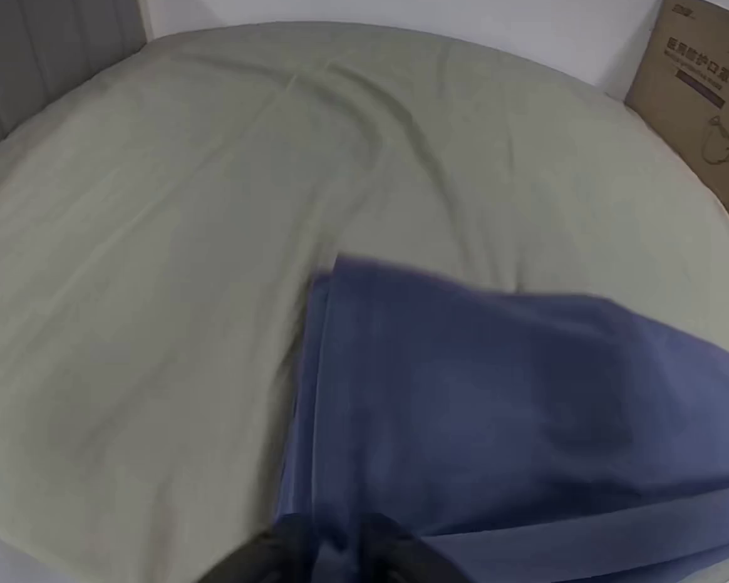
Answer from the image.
Query: If you measured from the camera, how much farther would the spot at (435, 133) be than the spot at (138, 340) in mm?
Result: 187
Query: What's the distance to the spot at (136, 359) from the camera position in mm?
Result: 156
Query: dist the spot at (136, 359) to the spot at (305, 307) in mm?
Result: 94
Query: Check: the spot at (305, 307) nearer than 280 millimeters to camera? True or false?
Result: true
Query: what is distance of the spot at (193, 334) to the camera
Measure in mm.
Result: 169
Query: farther from camera: the spot at (341, 176) than the spot at (62, 273)? True or false?
Result: true
Query: How far off is the spot at (435, 133) from the spot at (138, 340) in mm?
Result: 329
Query: Please give distance of the spot at (341, 176) from the spot at (62, 273). Measure in mm.
Result: 219
